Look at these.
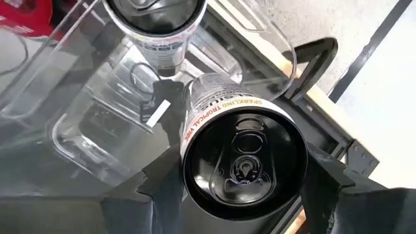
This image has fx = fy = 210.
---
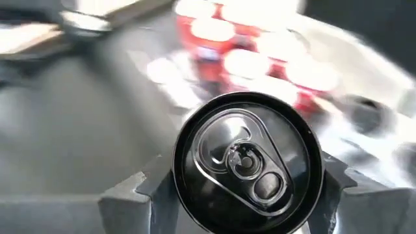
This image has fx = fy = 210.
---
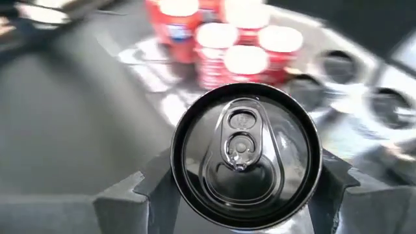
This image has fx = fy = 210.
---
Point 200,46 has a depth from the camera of 34.5 centimetres.
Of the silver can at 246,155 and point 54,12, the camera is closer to the silver can at 246,155.
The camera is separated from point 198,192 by 7.8 centimetres.
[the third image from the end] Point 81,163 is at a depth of 26.9 centimetres.
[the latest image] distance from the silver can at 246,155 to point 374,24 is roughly 67.2 centimetres
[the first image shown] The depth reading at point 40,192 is 26.4 centimetres.
